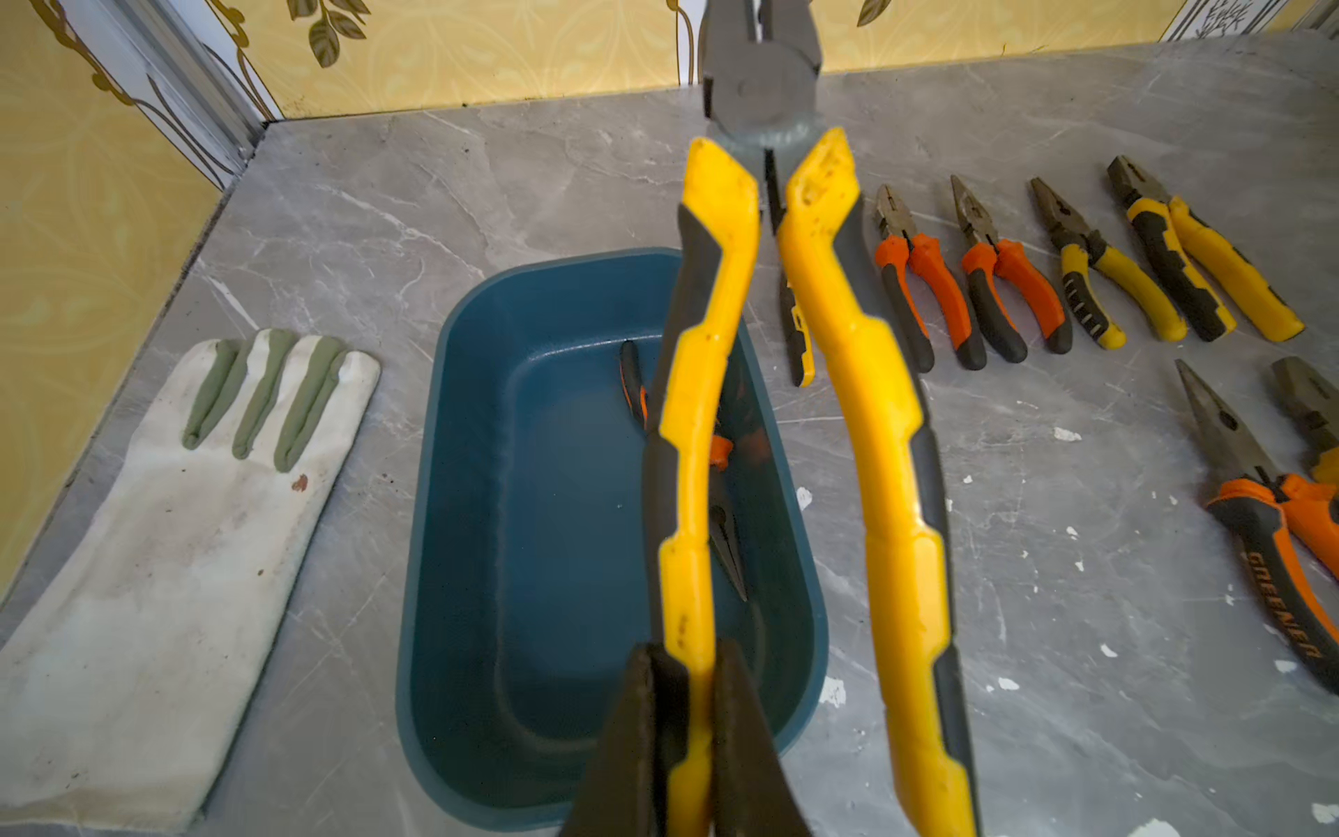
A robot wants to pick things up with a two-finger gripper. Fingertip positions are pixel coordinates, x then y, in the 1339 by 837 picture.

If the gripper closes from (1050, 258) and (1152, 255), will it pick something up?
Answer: No

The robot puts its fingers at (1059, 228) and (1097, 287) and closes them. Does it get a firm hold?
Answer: No

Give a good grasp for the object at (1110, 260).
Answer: [[1029, 260], [1128, 252]]

